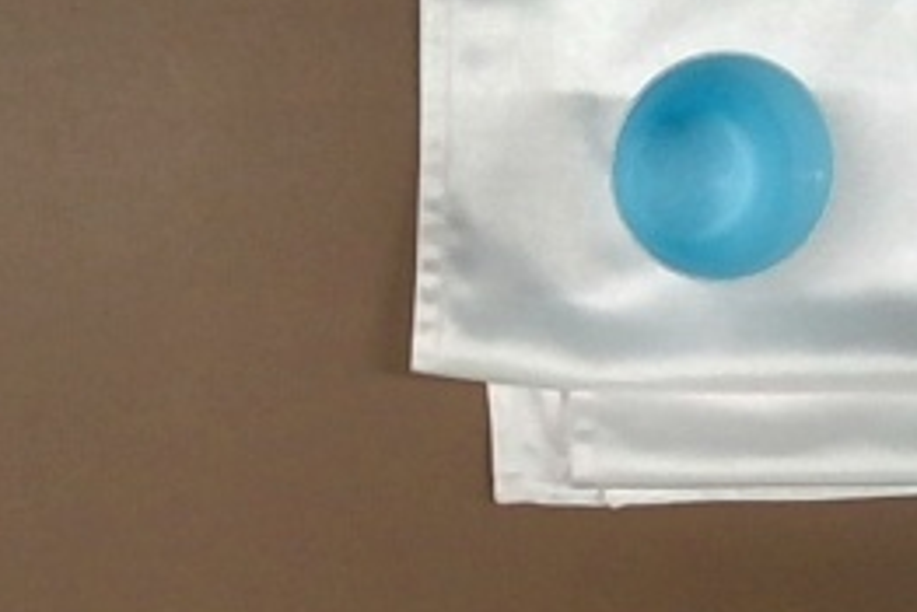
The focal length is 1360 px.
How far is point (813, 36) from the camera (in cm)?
52.8
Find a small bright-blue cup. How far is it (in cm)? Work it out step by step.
Position in the image: (726, 138)
Edges: (722, 54), (722, 278)
Apparent size = 278 - 54 = 224 px
True size ≈ 8.2 cm
Distance from the camera = focal length · true size / apparent size = 1360 · 8.2 / 224 = 49.8 cm
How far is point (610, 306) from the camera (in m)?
0.538
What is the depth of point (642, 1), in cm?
52.6
